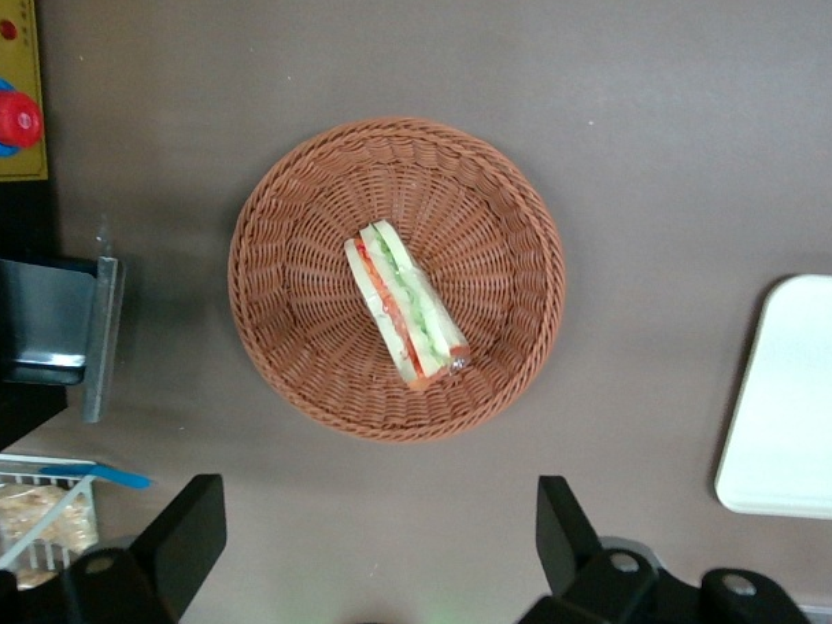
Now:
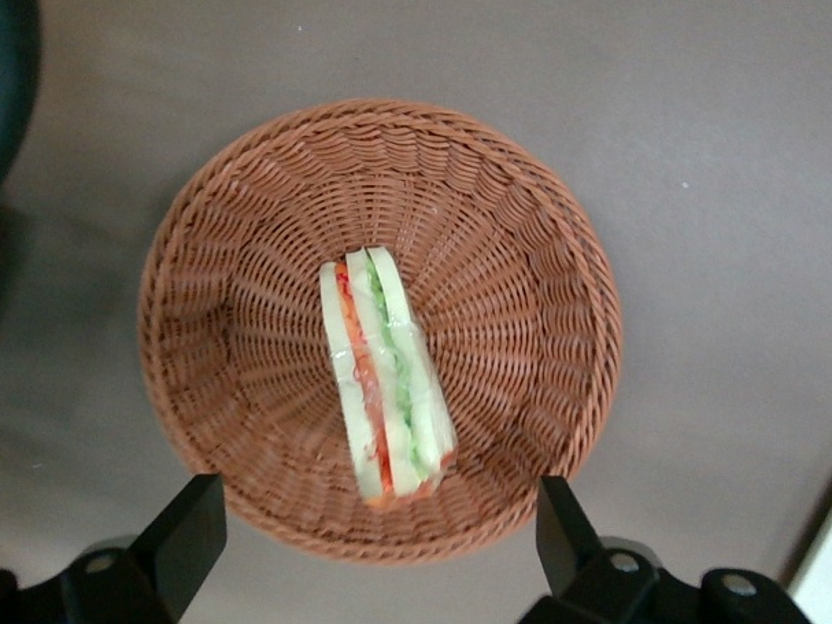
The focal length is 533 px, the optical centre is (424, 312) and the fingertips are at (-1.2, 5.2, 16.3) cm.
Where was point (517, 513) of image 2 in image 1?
[518, 383]
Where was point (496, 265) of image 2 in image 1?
[466, 213]
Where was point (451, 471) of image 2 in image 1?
[469, 367]
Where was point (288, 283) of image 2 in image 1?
[324, 260]
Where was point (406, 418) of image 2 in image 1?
[422, 329]
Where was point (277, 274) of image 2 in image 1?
[315, 256]
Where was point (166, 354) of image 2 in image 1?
[255, 327]
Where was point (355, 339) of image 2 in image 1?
[379, 286]
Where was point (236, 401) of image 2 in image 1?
[307, 350]
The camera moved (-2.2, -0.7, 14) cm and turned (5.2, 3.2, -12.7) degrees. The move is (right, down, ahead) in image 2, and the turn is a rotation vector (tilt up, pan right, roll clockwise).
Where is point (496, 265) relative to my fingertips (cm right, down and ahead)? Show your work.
Same point in image 1: (466, 213)
Lens distortion: small
Corrected for the turn = (466, 213) rotated by (-5.2, -3.2, 12.7) degrees = (451, 270)
Disparity in x = 451 − 496 = -45 px
Pixels from centre = 451 − 424 = 27 px
Depth = (focal length × move right − pixels from centre × move ahead) ÷ disparity = (533 × (-2.2) − 27 × 14) ÷ (-45) = (-1172.6 − 378) ÷ (-45) = -1550.6 ÷ (-45) = 34.5 cm
Right of the camera = (x − centre x) × depth ÷ focal length = (496 − 424) × 34.5 ÷ 533 = 4.7 cm
Down from the camera = (y − centre y) × depth ÷ focal length = (265 − 312) × 34.5 ÷ 533 = -3.0 cm
From the fingertips = (right, down, depth) − fingertips = (4.7, -3.0, 34.5) − (-1.2, 5.2, 16.3) = (5.9, -8.2, 18.2) cm
Is that point where the fingertips would close? no
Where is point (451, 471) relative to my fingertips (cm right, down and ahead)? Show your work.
Same point in image 1: (469, 367)
Lens distortion: small
Corrected for the turn = (469, 367) rotated by (-5.2, -3.2, 12.7) degrees = (421, 421)
Disparity in y = 421 − 471 = -50 px
Pixels from centre = 421 − 312 = 109 px
Depth = (focal length × move down − pixels from centre × move ahead) ÷ disparity = (533 × (-0.7) − 109 × 14) ÷ (-50) = (-373.1 − 1526) ÷ (-50) = -1899.1 ÷ (-50) = 38.0 cm
Right of the camera = (x − centre x) × depth ÷ focal length = (451 − 424) × 38.0 ÷ 533 = 1.9 cm
Down from the camera = (y − centre y) × depth ÷ focal length = (471 − 312) × 38.0 ÷ 533 = 11.3 cm
From the fingertips = (right, down, depth) − fingertips = (1.9, 11.3, 38.0) − (-1.2, 5.2, 16.3) = (3.1, 6.1, 21.7) cm
Is that point where the fingertips would close? no
